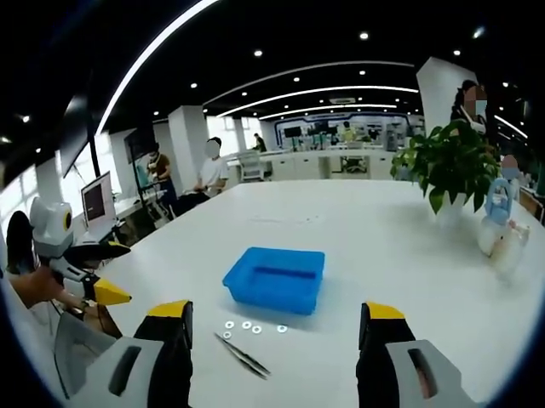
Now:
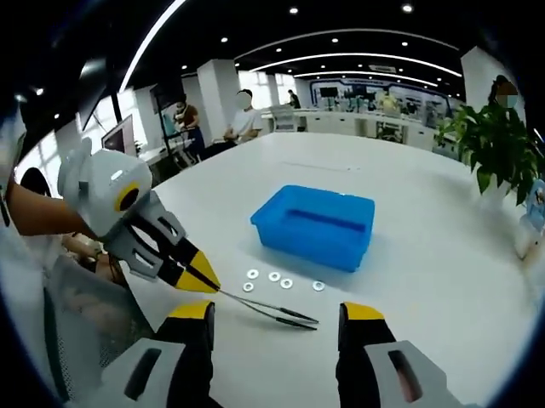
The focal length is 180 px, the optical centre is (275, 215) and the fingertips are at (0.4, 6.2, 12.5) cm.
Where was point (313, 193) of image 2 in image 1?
[273, 252]
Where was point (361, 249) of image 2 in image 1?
[310, 297]
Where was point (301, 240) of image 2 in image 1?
[263, 295]
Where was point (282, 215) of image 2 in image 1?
[249, 273]
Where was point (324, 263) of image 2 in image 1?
[285, 310]
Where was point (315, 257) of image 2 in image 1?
[277, 306]
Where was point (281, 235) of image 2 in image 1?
[248, 292]
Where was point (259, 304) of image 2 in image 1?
[236, 349]
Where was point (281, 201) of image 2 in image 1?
[247, 261]
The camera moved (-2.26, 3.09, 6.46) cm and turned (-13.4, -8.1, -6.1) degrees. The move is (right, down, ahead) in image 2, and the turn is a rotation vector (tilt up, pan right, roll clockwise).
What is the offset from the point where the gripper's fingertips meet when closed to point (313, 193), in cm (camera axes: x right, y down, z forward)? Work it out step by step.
In image 1: (273, 252)
Lens distortion: too large to triangulate
Depth by eye: about 30.9 cm
Right of the camera: about 6.8 cm
Down from the camera: about -3.9 cm
Offset = (right, down, depth) - fingertips = (6.8, -3.9, 30.9) - (0.4, 6.2, 12.5) = (6.4, -10.1, 18.4) cm
Between the fingers? no
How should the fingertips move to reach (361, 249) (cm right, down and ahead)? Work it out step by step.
In image 1: (310, 297)
Lens distortion: too large to triangulate
Depth by eye: about 18.8 cm
Right of the camera: about 9.9 cm
Down from the camera: about 3.9 cm
Offset = (right, down, depth) - fingertips = (9.9, 3.9, 18.8) - (0.4, 6.2, 12.5) = (9.5, -2.3, 6.3) cm
Between the fingers? no
